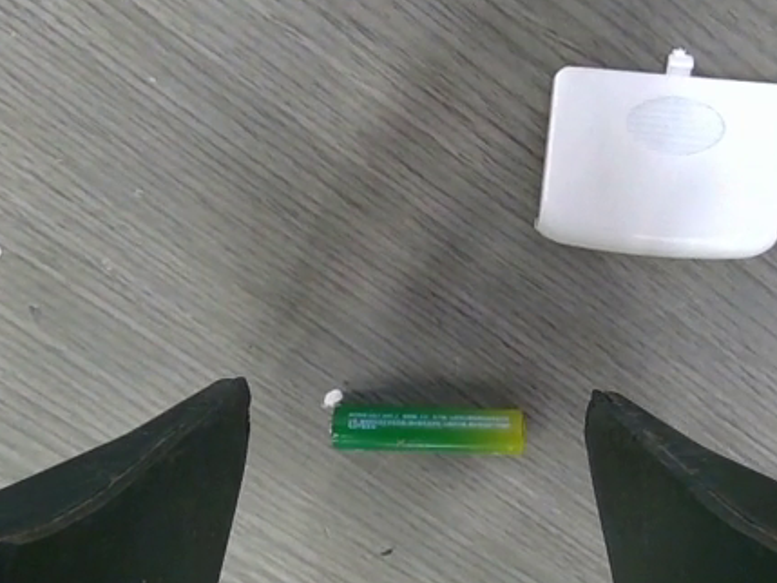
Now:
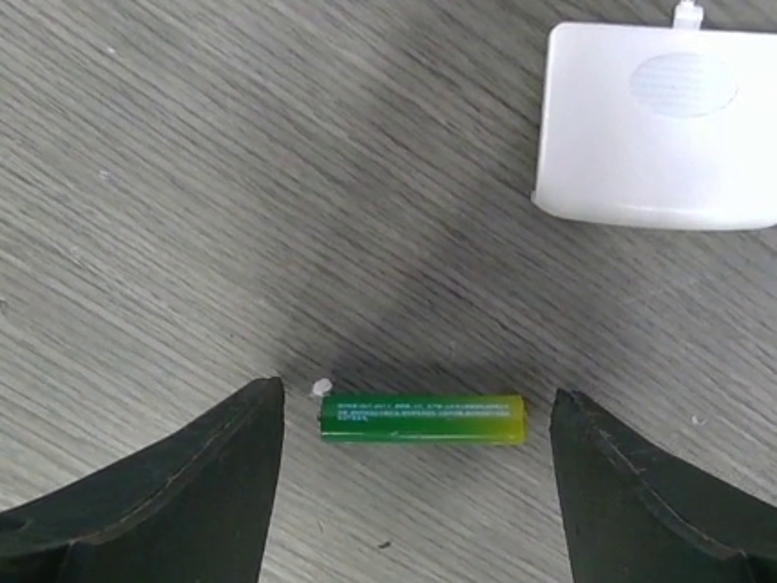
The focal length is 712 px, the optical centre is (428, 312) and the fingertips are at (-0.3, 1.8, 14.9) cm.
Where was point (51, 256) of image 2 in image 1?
[84, 267]
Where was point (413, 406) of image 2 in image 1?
[419, 416]
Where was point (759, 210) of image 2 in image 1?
[744, 242]
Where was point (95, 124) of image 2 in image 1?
[133, 146]
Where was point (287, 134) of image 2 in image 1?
[310, 161]
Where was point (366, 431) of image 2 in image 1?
[374, 440]
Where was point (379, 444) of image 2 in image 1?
[385, 453]
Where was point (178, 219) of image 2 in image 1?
[206, 237]
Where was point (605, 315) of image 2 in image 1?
[601, 336]
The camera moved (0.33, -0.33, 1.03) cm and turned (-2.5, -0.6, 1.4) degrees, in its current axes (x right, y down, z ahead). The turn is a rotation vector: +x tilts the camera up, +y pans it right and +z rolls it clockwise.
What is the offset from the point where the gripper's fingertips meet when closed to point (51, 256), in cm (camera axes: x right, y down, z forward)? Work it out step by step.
In image 1: (84, 267)
Lens distortion: small
Without the rotation = (84, 267) rotated by (2.5, 0.6, -1.4) degrees = (91, 244)
Disparity in x = 91 - 51 = 40 px
Pixels from centre = 91 - 428 = -337 px
Depth = (focal length · move right - pixels from centre · move ahead) / disparity = (712 · 0.33 - (-337) · 1.03) / 40 = (234.96 - (-347.11)) / 40 = 582.07 / 40 = 14.6 cm
Right of the camera = (x - centre x) · depth / focal length = (51 - 428) · 14.6 / 712 = -7.7 cm
Down from the camera = (y - centre y) · depth / focal length = (256 - 312) · 14.6 / 712 = -1.1 cm
From the fingertips = (right, down, depth) - fingertips = (-7.7, -1.1, 14.6) - (-0.3, 1.8, 14.9) = (-7.4, -2.9, -0.3) cm
Between the fingers? no
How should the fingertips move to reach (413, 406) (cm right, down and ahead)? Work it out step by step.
In image 1: (419, 416)
Lens distortion: small
Without the rotation = (419, 416) rotated by (2.5, 0.6, -1.4) degrees = (429, 385)
Disparity in y = 385 - 406 = -21 px
Pixels from centre = 385 - 312 = 73 px
Depth = (focal length · move down - pixels from centre · move ahead) / disparity = (712 · (-0.33) - 73 · 1.03) / (-21) = (-234.96 - 75.19) / (-21) = -310.15 / (-21) = 14.8 cm
Right of the camera = (x - centre x) · depth / focal length = (413 - 428) · 14.8 / 712 = -0.3 cm
Down from the camera = (y - centre y) · depth / focal length = (406 - 312) · 14.8 / 712 = 2.0 cm
From the fingertips = (right, down, depth) - fingertips = (-0.3, 2.0, 14.8) - (-0.3, 1.8, 14.9) = (0.0, 0.2, -0.1) cm
Between the fingers? yes
